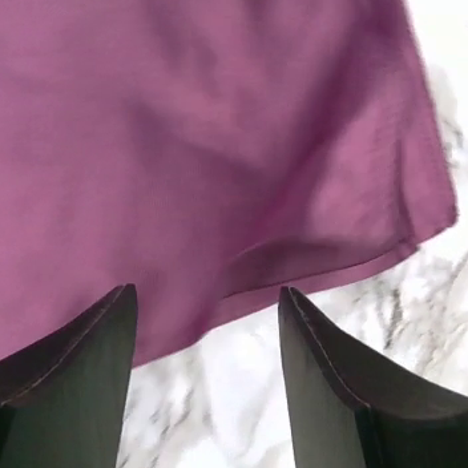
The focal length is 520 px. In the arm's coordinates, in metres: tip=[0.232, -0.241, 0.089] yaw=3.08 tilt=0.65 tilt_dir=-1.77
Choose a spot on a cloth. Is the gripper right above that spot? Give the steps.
Cloth: at (61, 104)
Where the gripper would land: (194, 239)
Offset right in the image ≈ -0.049 m
Offset up in the image ≈ 0.055 m
Image right, in the arm's axes = (cos(yaw), sin(yaw)) = (cos(3.08), sin(3.08)) = (-0.998, 0.062)
Image up, in the arm's axes = (-sin(yaw), cos(yaw)) = (-0.062, -0.998)
Move = offset right × image right + offset up × image up = -0.049 × (-0.998, 0.062) + 0.055 × (-0.062, -0.998) = (0.045, -0.058) m
New position = tip + move = (0.232, -0.241) + (0.045, -0.058) = (0.277, -0.299) m
Distance to move = √(0.045² + (-0.058)²) = 0.073 m
Lined up (within 0.02 m)? 0.073 ≥ 0.02, so no
